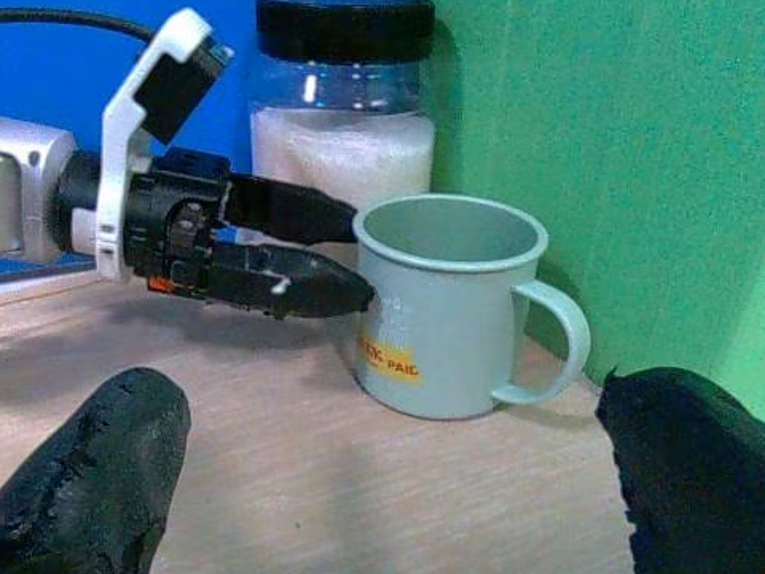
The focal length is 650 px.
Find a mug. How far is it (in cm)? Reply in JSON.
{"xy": [456, 313], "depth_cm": 26.0}
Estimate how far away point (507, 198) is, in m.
0.345
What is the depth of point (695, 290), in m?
0.259
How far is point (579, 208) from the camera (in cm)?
30.2
